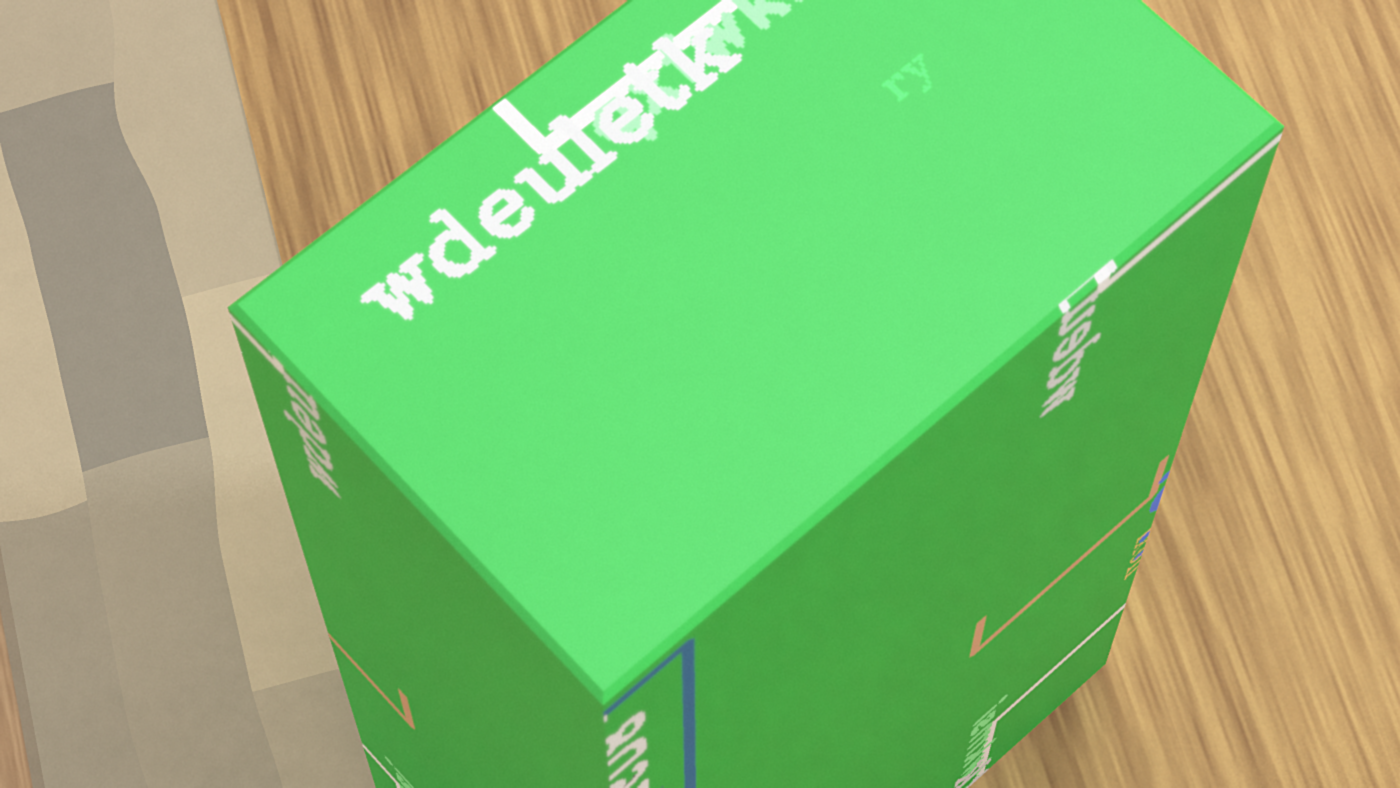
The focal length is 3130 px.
Need to know if point x=277, y=489 is further from the camera than point x=1103, y=53. (Y/N)
Answer:
Y.
So how far away from us is point x=1379, y=602 in this picture (inches)?
Answer:
18.4
I need the actual distance from point x=277, y=489 to point x=273, y=215, not the on-screen one. (Unit: inches)
Answer:
1.9
Which of the two, point x=1089, y=558 or point x=273, y=215, is further from the camera?
Answer:
point x=273, y=215
What depth would a depth sensor at the camera report for point x=593, y=11 (inches)?
Answer:
20.2
